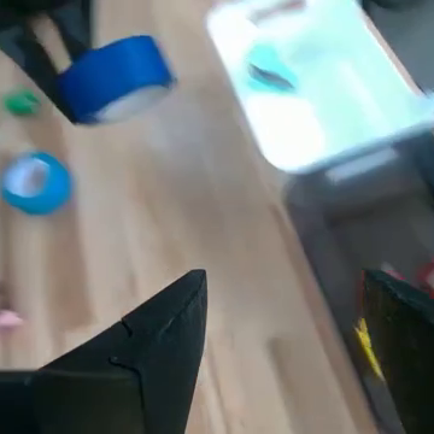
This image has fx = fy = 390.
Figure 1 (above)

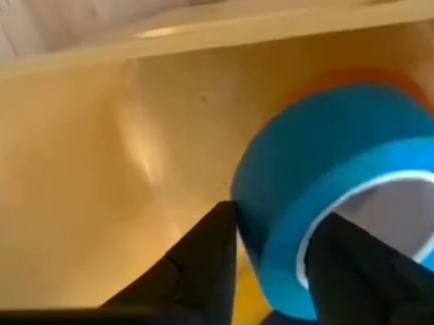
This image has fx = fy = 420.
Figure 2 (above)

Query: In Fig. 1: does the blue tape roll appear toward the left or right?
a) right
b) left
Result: b
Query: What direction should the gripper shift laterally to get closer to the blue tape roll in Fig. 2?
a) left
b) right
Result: b
